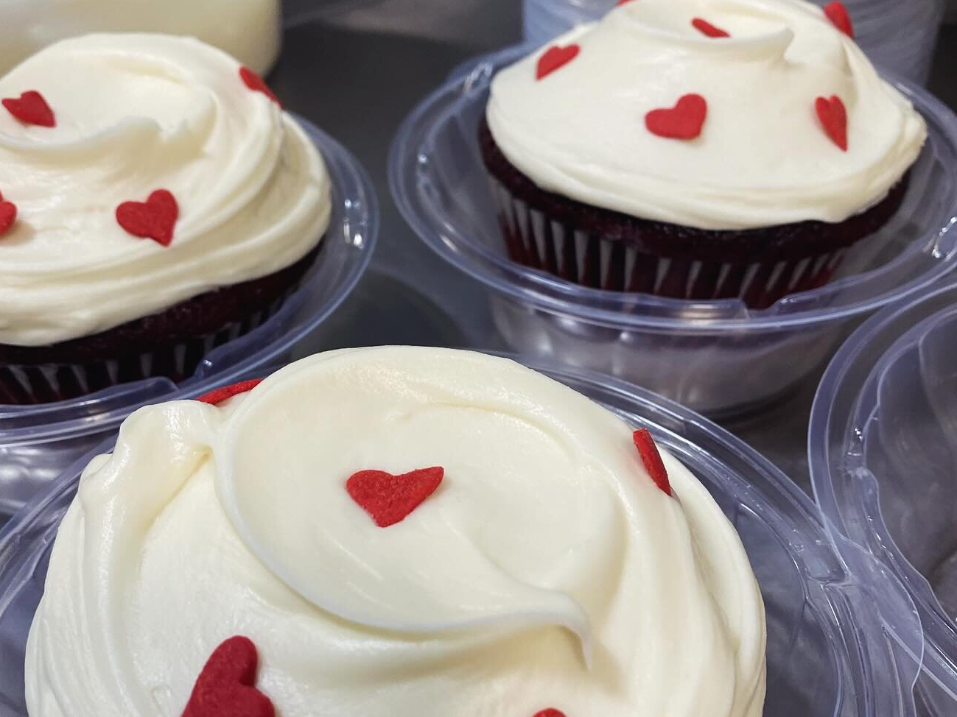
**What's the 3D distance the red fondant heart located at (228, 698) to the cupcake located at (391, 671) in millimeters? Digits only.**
18

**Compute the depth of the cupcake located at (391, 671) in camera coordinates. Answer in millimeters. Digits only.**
158

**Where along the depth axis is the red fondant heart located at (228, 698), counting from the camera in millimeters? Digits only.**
158

